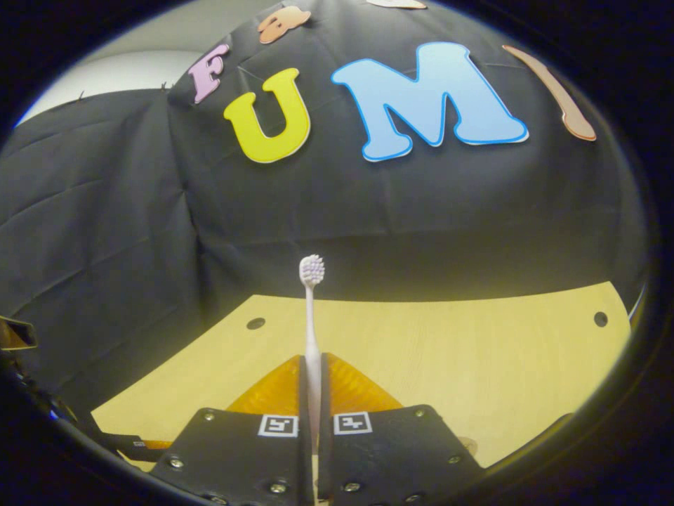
distance from camera to the spot at pixel column 330, row 396: 3.3 inches
the spot at pixel column 204, row 377 vs the spot at pixel column 135, row 164 nearer: the spot at pixel column 204, row 377
camera depth of the spot at pixel column 313, row 122: 17.8 inches
the spot at pixel column 281, row 150 vs the spot at pixel column 298, row 280 nearer: the spot at pixel column 281, row 150
3D dist the spot at pixel column 135, row 164 to the spot at pixel column 313, row 122: 27.9 inches
